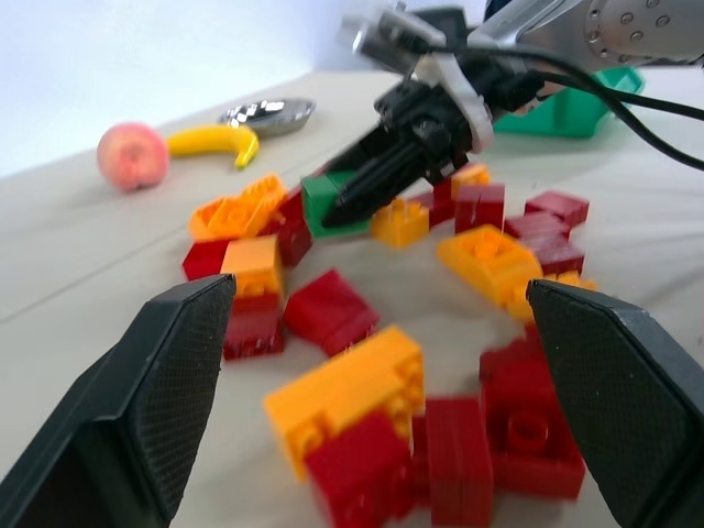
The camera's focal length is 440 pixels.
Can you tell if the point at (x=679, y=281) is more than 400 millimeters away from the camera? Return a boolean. False
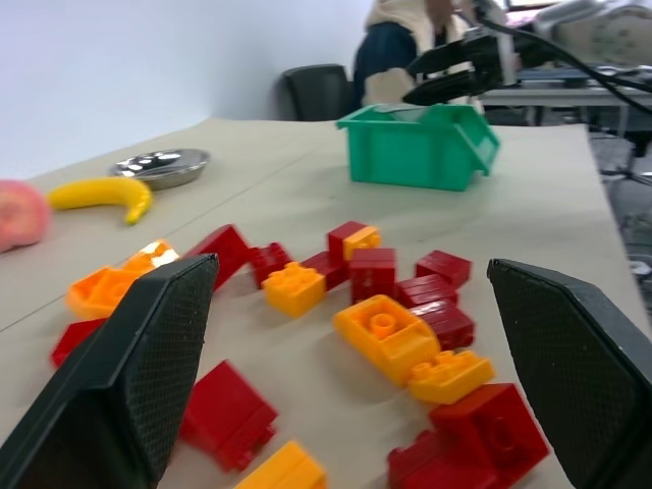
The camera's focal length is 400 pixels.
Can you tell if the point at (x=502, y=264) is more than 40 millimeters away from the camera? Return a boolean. True
